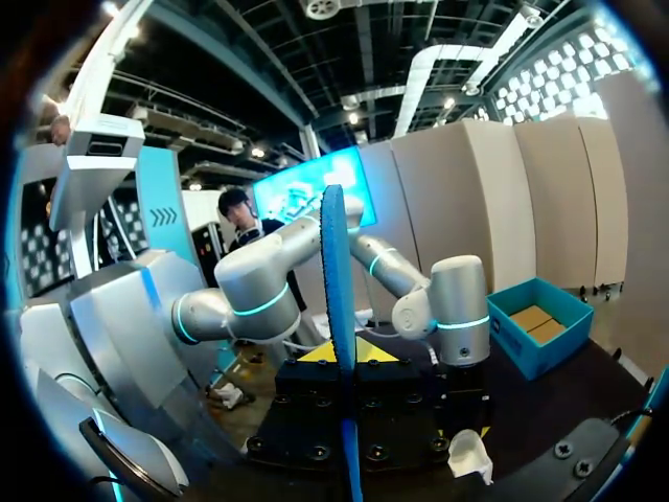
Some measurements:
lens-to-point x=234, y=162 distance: 4.44 m
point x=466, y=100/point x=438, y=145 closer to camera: point x=438, y=145
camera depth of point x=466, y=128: 1.35 m
